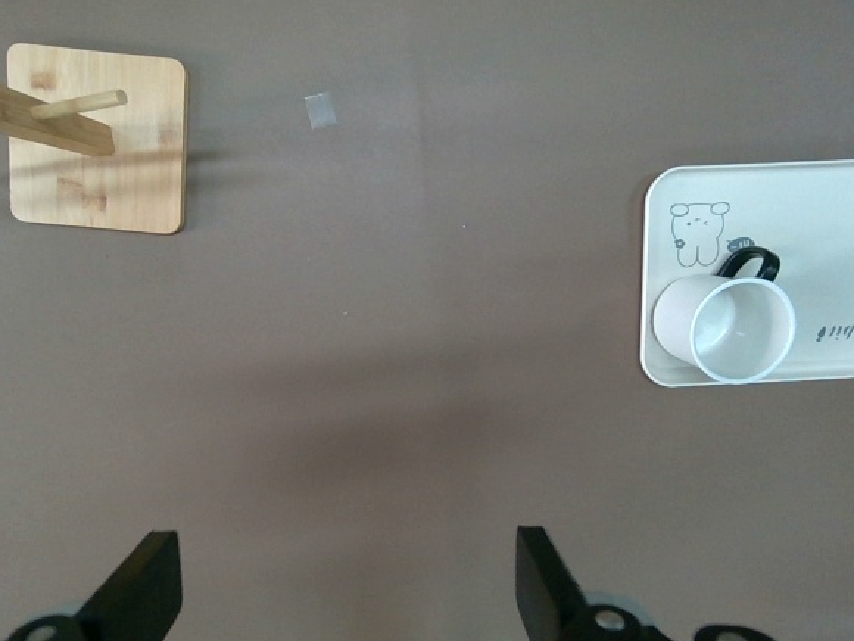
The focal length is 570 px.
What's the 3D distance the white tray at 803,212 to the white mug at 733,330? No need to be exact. 132 mm
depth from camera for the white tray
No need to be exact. 562 mm
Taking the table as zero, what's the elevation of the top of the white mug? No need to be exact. 78 mm
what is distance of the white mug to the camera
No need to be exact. 579 mm
